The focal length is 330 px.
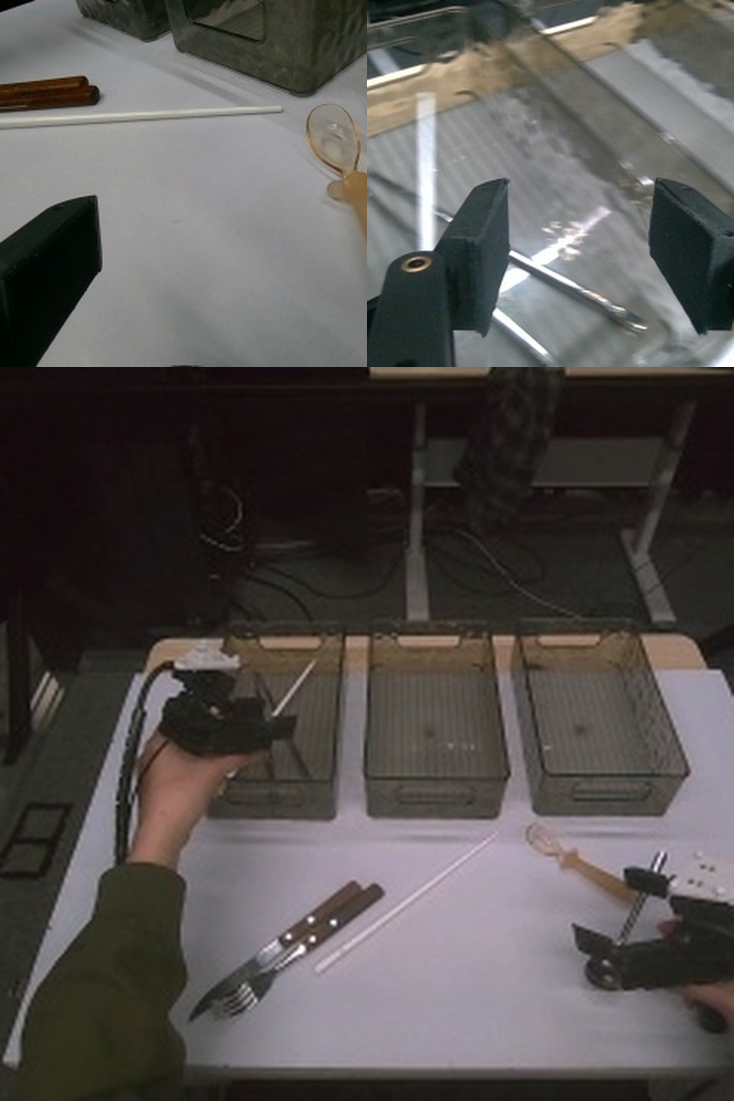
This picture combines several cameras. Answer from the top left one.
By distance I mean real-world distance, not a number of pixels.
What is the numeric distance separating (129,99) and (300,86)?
0.423ft

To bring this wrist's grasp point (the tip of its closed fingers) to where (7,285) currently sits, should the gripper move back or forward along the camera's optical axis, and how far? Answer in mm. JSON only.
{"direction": "back", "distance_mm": 53}

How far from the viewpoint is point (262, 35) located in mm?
216

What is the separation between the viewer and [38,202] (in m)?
0.203

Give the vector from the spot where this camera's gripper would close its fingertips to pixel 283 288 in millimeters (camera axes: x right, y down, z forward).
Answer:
(20, 35, 23)

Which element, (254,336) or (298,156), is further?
(298,156)

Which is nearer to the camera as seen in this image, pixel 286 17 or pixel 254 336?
pixel 254 336

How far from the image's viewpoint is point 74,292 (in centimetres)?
7.7

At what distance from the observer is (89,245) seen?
83 millimetres

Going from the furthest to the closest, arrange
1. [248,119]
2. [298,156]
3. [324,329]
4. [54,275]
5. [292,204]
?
[248,119] > [298,156] > [292,204] > [324,329] > [54,275]

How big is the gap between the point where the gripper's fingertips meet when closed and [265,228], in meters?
0.050

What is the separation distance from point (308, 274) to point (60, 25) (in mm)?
415

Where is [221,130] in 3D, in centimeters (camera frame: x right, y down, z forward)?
(2.5, -3.4, 21.4)

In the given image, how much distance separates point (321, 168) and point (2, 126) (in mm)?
237

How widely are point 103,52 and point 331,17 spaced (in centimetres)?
22.2

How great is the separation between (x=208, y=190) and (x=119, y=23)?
259mm

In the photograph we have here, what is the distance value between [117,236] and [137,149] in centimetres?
6.8

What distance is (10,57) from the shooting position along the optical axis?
0.374m

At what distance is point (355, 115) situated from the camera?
197 millimetres

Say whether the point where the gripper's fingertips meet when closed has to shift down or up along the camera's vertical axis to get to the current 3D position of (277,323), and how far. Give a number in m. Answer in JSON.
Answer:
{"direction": "down", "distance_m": 0.046}

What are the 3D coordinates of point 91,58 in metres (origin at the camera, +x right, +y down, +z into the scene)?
(-0.088, -0.121, 0.332)

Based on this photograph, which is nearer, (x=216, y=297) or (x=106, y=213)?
(x=216, y=297)

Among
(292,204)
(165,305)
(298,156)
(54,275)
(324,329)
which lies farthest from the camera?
(298,156)

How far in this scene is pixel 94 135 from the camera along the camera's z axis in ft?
0.788

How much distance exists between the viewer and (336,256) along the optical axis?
137mm

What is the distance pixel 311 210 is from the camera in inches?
6.17

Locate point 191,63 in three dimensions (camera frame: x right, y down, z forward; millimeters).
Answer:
(8, -103, 286)
